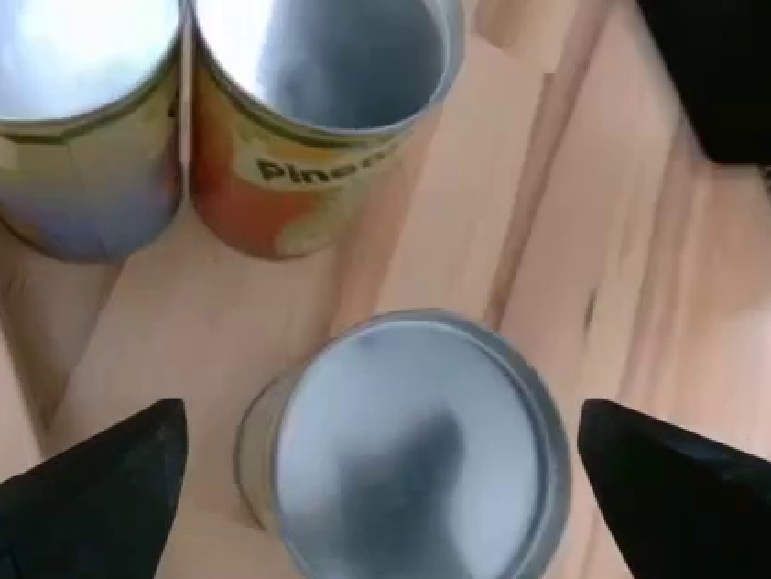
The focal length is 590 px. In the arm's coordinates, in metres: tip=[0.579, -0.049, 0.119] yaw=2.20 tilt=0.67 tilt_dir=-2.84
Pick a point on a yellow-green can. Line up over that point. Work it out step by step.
Yellow-green can: pixel (416, 471)
Going straight down, the gripper lands at: (374, 425)
Gap right in the picture ~ 0.009 m
Gap up in the picture ~ -0.009 m
Picture right, in the arm's axes = (cos(yaw), sin(yaw)) = (cos(2.20), sin(2.20)) = (-0.589, 0.808)
Picture up, in the arm's axes = (-sin(yaw), cos(yaw)) = (-0.808, -0.589)
Move = gap right * picture right + gap up * picture up = 0.009 * (-0.589, 0.808) + (-0.009) * (-0.808, -0.589) = (0.002, 0.013) m
Target = tip + move = (0.579, -0.049) + (0.002, 0.013) = (0.581, -0.036) m
Length of the move = sqrt(0.002**2 + 0.013**2) = 0.013 m
Already lined up (within 0.02 m)? 0.013 < 0.02, so yes
